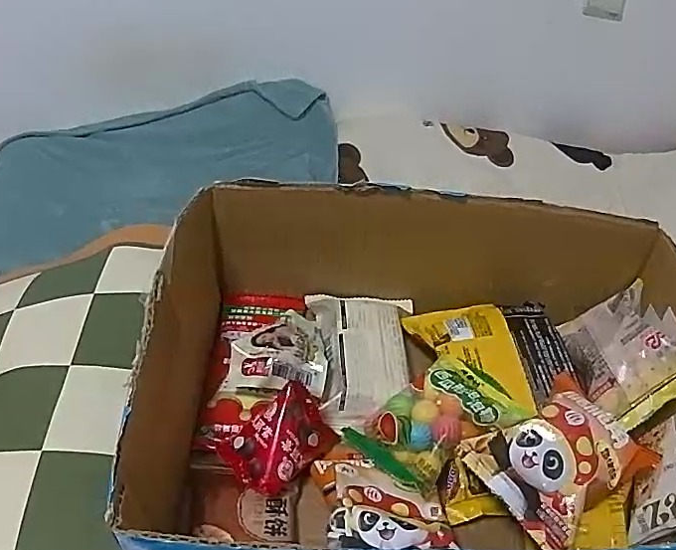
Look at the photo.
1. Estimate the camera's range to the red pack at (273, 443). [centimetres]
About 33.1 cm.
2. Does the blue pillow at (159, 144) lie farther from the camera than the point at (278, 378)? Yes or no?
Yes.
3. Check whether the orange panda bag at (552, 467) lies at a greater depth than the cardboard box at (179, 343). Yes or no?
No.
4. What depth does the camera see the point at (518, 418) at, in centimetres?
About 35.2 cm.
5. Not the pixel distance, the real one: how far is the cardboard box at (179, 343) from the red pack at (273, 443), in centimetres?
About 8.1 cm.
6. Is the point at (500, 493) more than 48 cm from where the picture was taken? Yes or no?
No.
